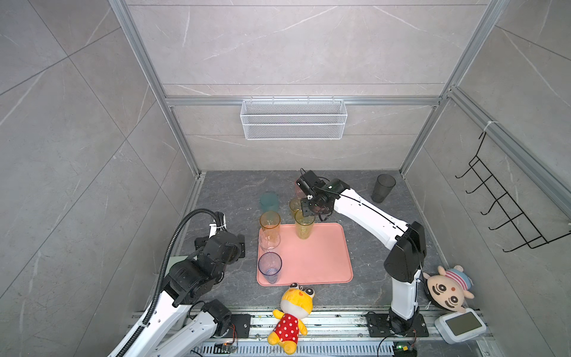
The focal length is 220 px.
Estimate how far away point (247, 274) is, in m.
0.870
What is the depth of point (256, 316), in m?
0.780
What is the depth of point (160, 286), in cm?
42.9
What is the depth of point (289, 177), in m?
1.211
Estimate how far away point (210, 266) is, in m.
0.486
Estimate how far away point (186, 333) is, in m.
0.569
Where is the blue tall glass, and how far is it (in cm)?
(270, 265), 79.5 cm
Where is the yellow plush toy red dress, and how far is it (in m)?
(296, 303), 0.727 m
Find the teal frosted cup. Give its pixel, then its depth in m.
(266, 200), 0.977 m
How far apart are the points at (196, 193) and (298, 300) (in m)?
0.770
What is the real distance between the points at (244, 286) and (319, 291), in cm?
28.6
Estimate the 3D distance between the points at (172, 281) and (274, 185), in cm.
77.2
